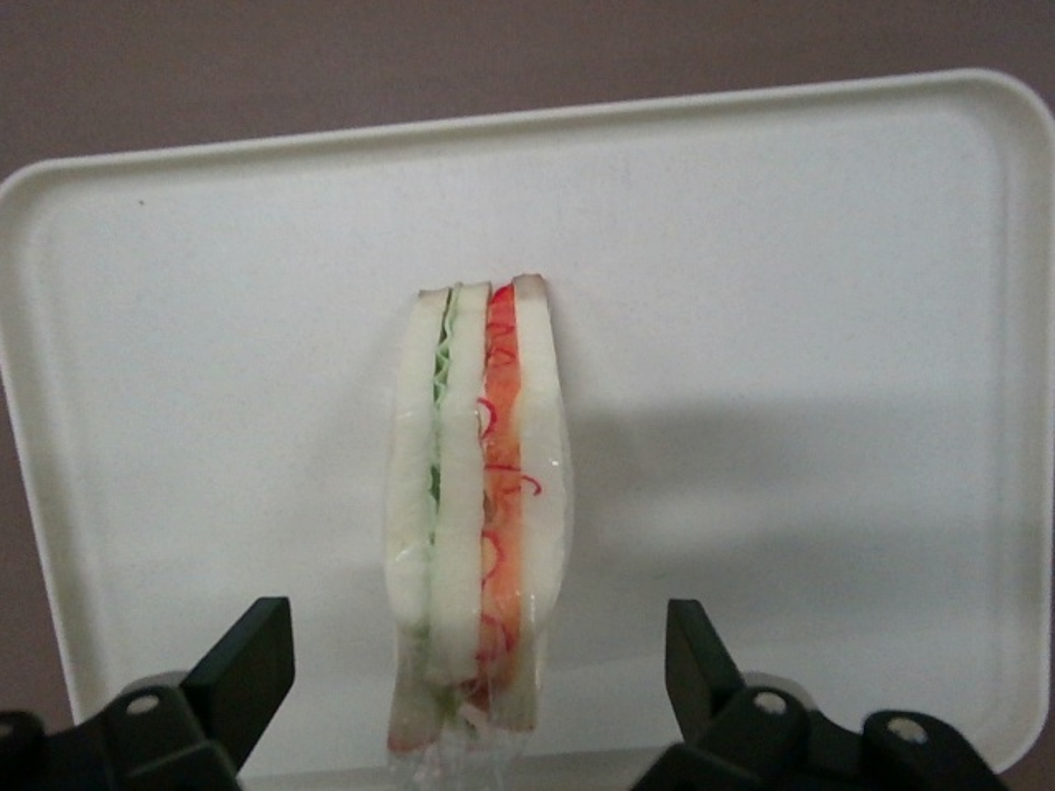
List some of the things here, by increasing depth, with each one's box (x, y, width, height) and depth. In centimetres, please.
wrapped sandwich: [386, 275, 186, 513]; 16.8 cm
white tray: [0, 71, 1053, 717]; 23.5 cm

